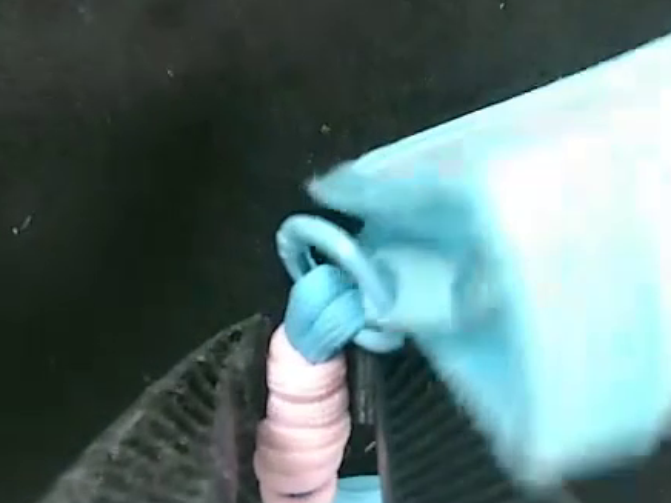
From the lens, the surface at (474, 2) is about 17.6 cm away.
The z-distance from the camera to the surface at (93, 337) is 15.1 cm.
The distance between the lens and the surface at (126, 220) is 15.6 cm.
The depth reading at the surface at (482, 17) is 17.5 cm.
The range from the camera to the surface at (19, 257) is 15.2 cm.
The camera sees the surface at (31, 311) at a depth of 15.0 cm.
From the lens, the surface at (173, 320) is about 15.3 cm away.
